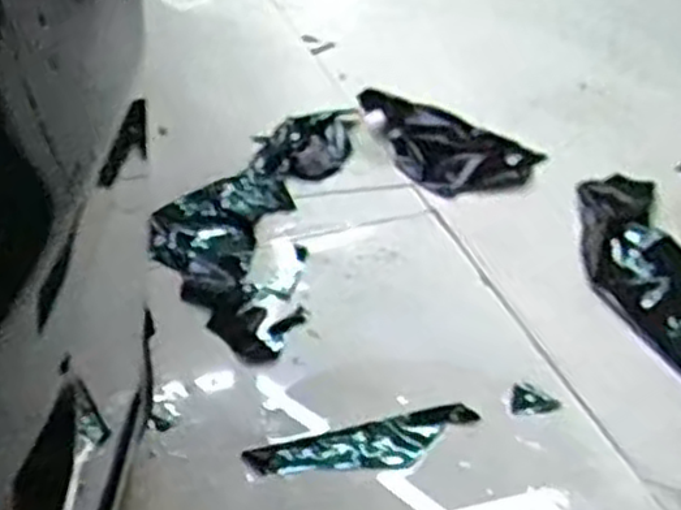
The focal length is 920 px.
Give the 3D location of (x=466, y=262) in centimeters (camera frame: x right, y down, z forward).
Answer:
(17.7, 1.2, 138.4)

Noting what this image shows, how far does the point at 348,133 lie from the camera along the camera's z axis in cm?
158.3

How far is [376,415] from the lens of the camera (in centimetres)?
115.2

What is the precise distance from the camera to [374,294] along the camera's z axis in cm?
131.2

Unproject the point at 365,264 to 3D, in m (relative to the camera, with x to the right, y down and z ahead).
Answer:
(0.031, 0.015, 1.345)

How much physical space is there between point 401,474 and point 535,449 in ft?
0.53

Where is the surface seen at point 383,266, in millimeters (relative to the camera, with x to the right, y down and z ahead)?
(57, 17, 1350)

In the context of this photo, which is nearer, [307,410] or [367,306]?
[307,410]

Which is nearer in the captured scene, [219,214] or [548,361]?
[548,361]

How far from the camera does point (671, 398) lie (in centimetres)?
118.9

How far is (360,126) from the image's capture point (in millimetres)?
1588

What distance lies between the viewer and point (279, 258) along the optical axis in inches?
52.59

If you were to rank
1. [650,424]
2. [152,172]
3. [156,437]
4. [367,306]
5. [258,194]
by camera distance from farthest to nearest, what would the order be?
[152,172]
[258,194]
[367,306]
[650,424]
[156,437]

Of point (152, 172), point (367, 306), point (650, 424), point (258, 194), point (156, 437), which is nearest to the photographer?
point (156, 437)

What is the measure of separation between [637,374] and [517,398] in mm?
153

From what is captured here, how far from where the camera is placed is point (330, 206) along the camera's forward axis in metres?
1.45

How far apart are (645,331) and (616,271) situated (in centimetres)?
12.9

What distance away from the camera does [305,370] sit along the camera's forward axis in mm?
1212

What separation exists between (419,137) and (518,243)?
30.5 centimetres

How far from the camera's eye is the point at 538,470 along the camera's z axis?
1.07 meters

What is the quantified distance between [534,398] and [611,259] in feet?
0.99

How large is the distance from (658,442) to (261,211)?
625 mm

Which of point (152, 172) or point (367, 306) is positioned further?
point (152, 172)
